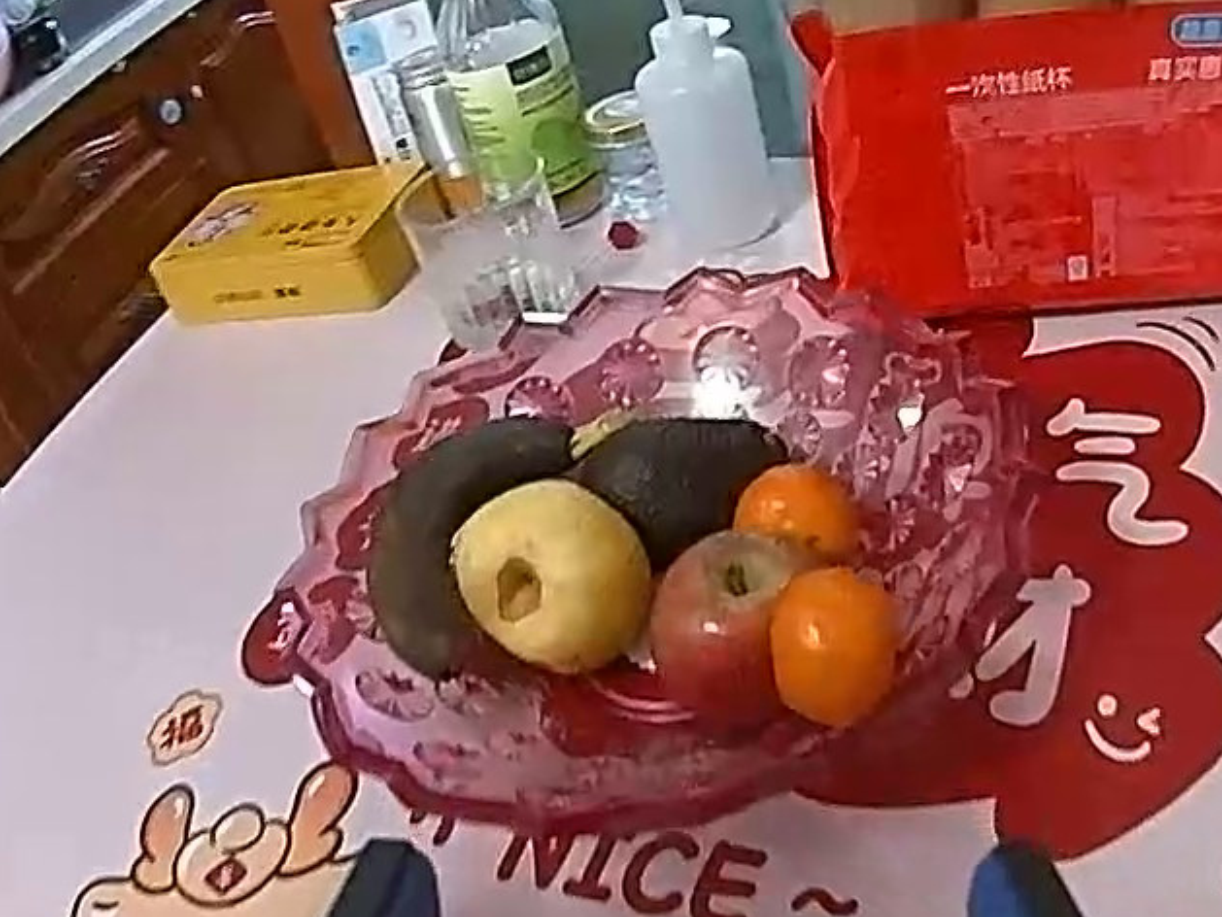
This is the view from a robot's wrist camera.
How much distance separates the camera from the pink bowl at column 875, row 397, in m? ~0.465 meters
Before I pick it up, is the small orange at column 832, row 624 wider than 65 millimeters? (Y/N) N
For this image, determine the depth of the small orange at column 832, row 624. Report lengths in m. ~0.337 meters
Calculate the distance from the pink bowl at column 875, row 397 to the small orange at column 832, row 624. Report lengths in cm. ~15.6 centimeters
